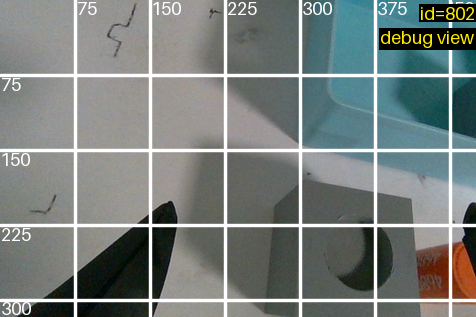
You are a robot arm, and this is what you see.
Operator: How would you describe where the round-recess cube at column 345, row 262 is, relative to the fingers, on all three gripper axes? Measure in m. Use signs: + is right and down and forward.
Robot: [+0.036, +0.131, +0.089]
